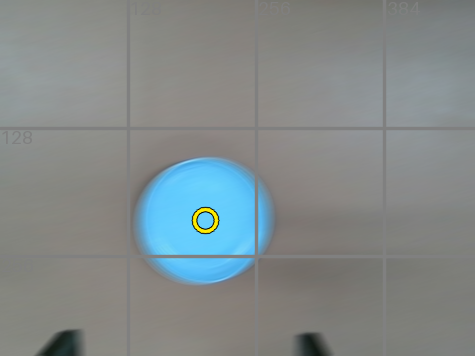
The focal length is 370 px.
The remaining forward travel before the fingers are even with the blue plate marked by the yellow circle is 42 centimetres.
